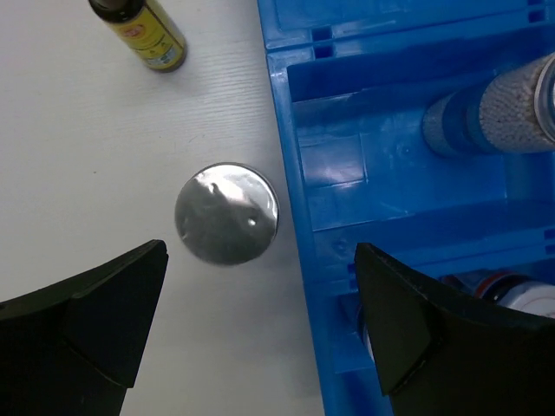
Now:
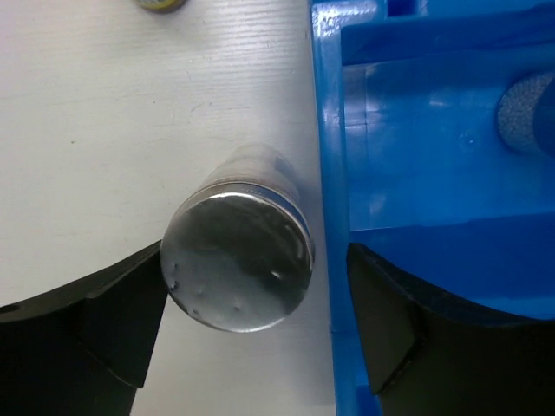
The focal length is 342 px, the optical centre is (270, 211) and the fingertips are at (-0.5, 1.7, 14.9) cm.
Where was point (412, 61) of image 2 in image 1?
[352, 95]
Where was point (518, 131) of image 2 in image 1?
[436, 138]
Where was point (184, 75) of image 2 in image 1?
[183, 115]
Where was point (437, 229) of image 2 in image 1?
[387, 222]
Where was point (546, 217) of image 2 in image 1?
[475, 205]
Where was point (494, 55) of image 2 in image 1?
[413, 87]
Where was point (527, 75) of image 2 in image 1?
[439, 99]
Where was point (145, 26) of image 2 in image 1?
[152, 82]
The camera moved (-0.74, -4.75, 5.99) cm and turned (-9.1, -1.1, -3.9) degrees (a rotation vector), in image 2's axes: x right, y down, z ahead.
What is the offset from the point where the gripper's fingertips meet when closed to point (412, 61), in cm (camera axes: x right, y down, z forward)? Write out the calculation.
Same point in image 1: (352, 95)
Lens distortion: small
Without the rotation = (352, 95) rotated by (9.1, 1.1, 3.9) degrees = (375, 36)
Shift in x = 375 - 412 = -37 px
Pixels from centre = 375 - 270 = 105 px
Depth = (focal length * move right - pixels from centre * move ahead) / shift = (342 * (-0.74) - 105 * 5.99) / (-37) = (-253.08 - 628.95) / (-37) = -882.03 / (-37) = 23.8 cm
Right of the camera = (x - centre x) * depth / focal length = (412 - 270) * 23.8 / 342 = 9.9 cm
Down from the camera = (y - centre y) * depth / focal length = (61 - 211) * 23.8 / 342 = -10.4 cm
Offset = (right, down, depth) - fingertips = (9.9, -10.4, 23.8) - (-0.5, 1.7, 14.9) = (10.4, -12.1, 8.9) cm
Between the fingers? no
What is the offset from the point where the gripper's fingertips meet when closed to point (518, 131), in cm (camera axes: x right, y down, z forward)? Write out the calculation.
Same point in image 1: (436, 138)
Lens distortion: small
Without the rotation = (436, 138) rotated by (9.1, 1.1, 3.9) degrees = (459, 90)
Shift in x = 459 - 518 = -59 px
Pixels from centre = 459 - 270 = 189 px
Depth = (focal length * move right - pixels from centre * move ahead) / shift = (342 * (-0.74) - 189 * 5.99) / (-59) = (-253.08 - 1132.11) / (-59) = -1385.19 / (-59) = 23.5 cm
Right of the camera ≈ 17.3 cm
Down from the camera ≈ -5.6 cm
Offset = (right, down, depth) - fingertips = (17.3, -5.6, 23.5) - (-0.5, 1.7, 14.9) = (17.8, -7.3, 8.6) cm
Between the fingers? no
